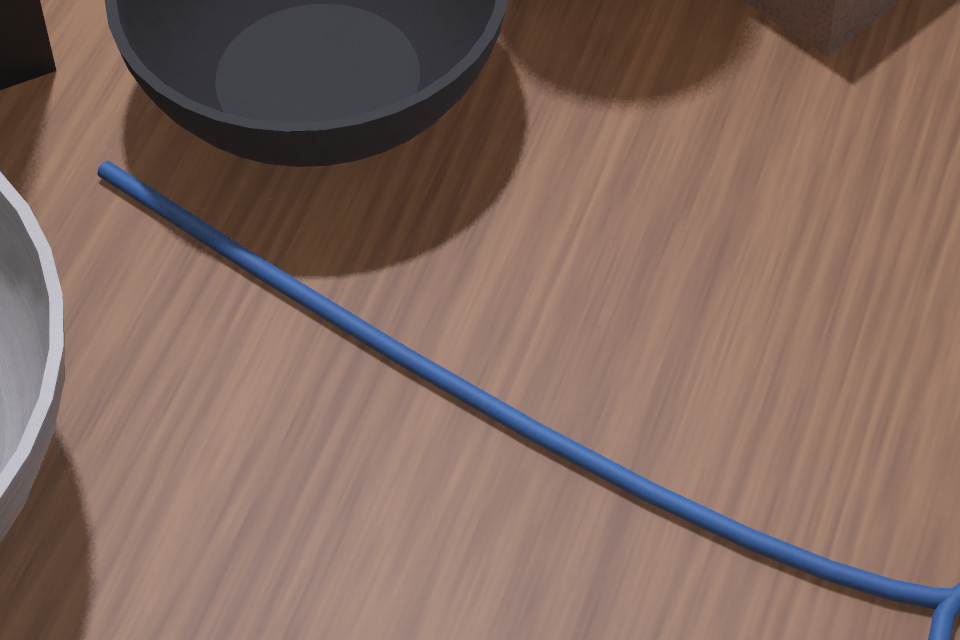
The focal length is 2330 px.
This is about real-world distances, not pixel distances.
The point at column 205, row 256 lies at a distance from the point at column 736, row 327 of about fourteen centimetres.
The segment joining the point at column 864, row 27 and the point at column 360, row 635 has a length of twenty-three centimetres.
In camera coordinates, the point at column 215, row 241 has a depth of sixty centimetres.
The camera sees the point at column 37, row 27 at a depth of sixty-three centimetres.
The estimated depth of the point at column 884, row 117 from the camera is sixty-two centimetres.
The straight-line distance between the point at column 884, row 117 and the point at column 37, row 27 is twenty-three centimetres.
Between the point at column 864, row 27 and the point at column 360, row 635, the greater distance from the camera belongs to the point at column 864, row 27.
Relative to the camera, the point at column 736, row 327 sits at a depth of fifty-eight centimetres.
